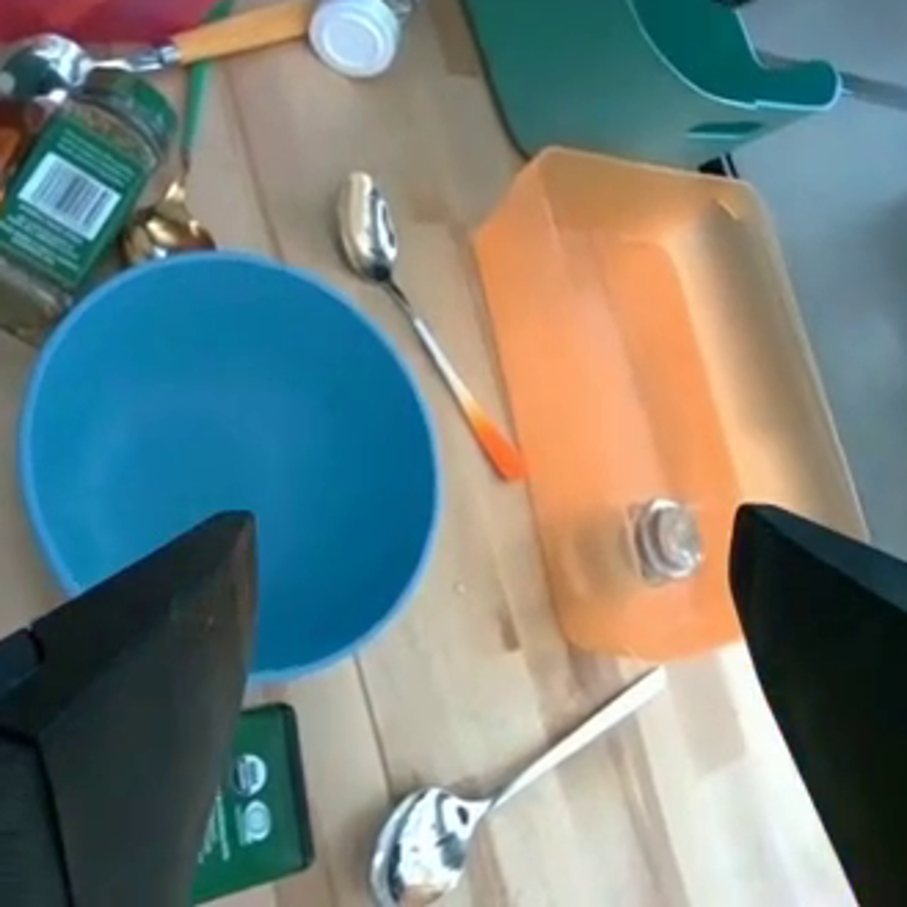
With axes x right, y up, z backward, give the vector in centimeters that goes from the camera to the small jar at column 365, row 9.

(-3.3, 19.4, -44.4)

